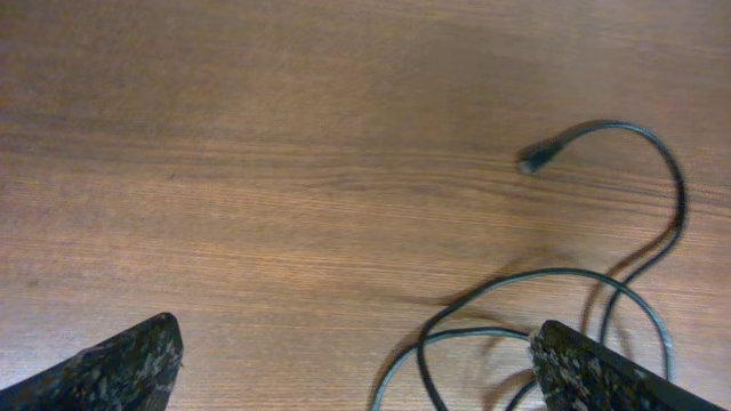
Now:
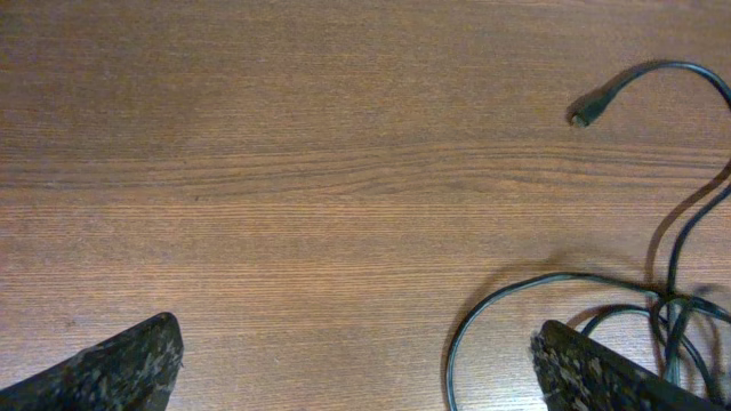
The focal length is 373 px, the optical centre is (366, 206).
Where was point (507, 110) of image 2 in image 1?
[475, 124]
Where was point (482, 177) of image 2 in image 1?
[446, 184]
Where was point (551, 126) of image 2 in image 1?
[515, 144]
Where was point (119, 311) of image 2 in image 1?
[81, 276]
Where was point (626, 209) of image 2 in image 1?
[580, 227]
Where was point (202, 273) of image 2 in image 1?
[168, 248]
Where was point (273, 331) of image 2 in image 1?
[229, 310]
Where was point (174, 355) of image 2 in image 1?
on the gripper
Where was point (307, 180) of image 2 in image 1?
[279, 171]
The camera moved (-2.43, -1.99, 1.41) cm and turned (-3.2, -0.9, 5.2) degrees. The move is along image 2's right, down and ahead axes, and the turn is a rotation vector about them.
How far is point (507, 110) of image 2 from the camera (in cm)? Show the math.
Same point in image 1: (475, 124)
Lens distortion: small
Corrected for the turn = (475, 124) rotated by (3.2, 0.9, -5.2) degrees = (474, 91)
Parallax in x = 474 - 507 = -33 px
Pixels from centre = 474 - 366 = 108 px
Depth = (focal length * move right - pixels from centre * move ahead) / parallax = (373 * (-2.43) - 108 * 1.41) / (-33) = (-906.39 - 152.28) / (-33) = -1058.67 / (-33) = 32.1 cm
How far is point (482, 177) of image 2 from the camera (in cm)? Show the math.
Same point in image 1: (446, 184)
Lens distortion: small
Corrected for the turn = (446, 184) rotated by (3.2, 0.9, -5.2) degrees = (449, 155)
Parallax in x = 449 - 482 = -33 px
Pixels from centre = 449 - 366 = 83 px
Depth = (focal length * move right - pixels from centre * move ahead) / parallax = (373 * (-2.43) - 83 * 1.41) / (-33) = (-906.39 - 117.03) / (-33) = -1023.42 / (-33) = 31.0 cm
